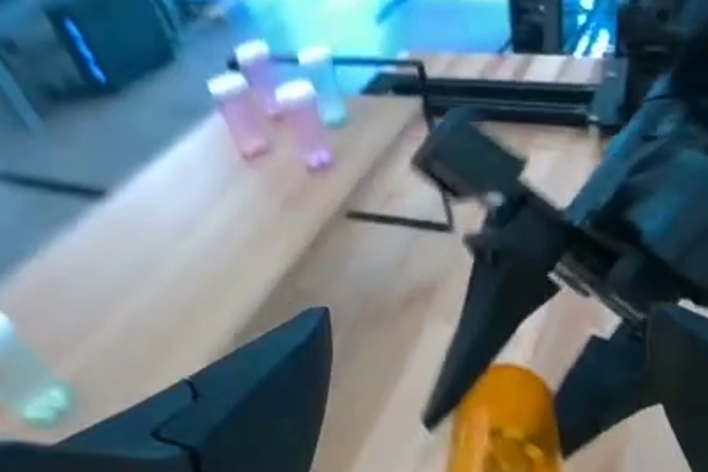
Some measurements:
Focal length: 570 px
(1) Please say if the orange bottle at pixel (x=506, y=441) is on the left or right of the tool.
Solution: right
(2) How far ahead, along the approach direction, is the orange bottle at pixel (x=506, y=441) from the gripper fingers, in cm?
Solution: 6.2 cm
